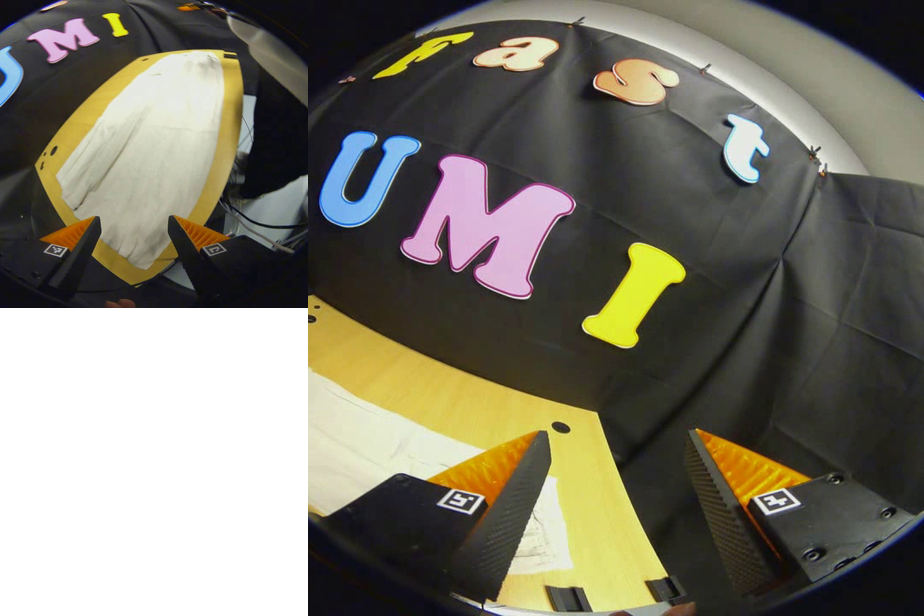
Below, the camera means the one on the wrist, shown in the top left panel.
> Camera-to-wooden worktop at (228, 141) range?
9.1 inches
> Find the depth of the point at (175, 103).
13.3 inches
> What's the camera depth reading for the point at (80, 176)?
12.5 inches
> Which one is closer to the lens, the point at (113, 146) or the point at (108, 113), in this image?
the point at (113, 146)
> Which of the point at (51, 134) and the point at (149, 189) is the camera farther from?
the point at (51, 134)
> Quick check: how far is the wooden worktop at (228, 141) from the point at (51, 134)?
28.6 inches
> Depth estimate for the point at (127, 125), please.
14.1 inches
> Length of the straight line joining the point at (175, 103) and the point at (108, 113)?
9.3 inches
